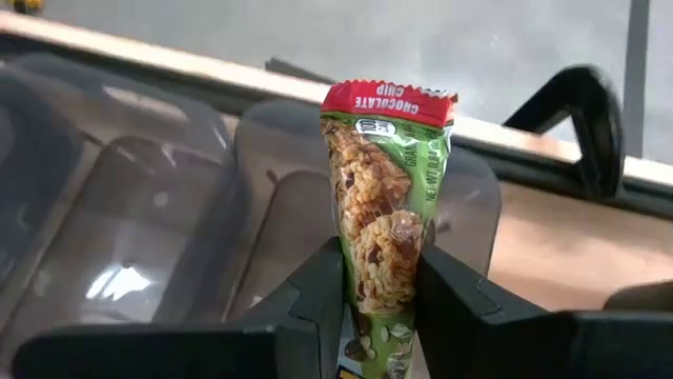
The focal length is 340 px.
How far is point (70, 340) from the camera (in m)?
0.035
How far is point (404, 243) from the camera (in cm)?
9.2
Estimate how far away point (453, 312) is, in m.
0.068
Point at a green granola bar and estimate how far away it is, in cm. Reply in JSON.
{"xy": [384, 211], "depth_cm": 9.3}
